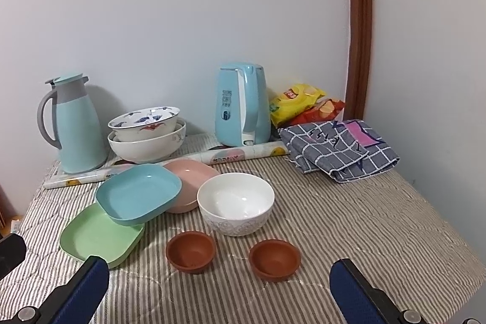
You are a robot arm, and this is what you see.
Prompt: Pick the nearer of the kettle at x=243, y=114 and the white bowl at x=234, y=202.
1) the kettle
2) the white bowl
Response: 2

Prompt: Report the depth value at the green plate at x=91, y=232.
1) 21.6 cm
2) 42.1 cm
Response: 2

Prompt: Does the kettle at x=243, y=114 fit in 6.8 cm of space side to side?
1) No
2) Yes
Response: 1

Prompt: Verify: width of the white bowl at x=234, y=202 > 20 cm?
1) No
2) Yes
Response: 1

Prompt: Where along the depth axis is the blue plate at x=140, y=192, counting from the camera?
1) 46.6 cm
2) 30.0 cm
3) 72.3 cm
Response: 1

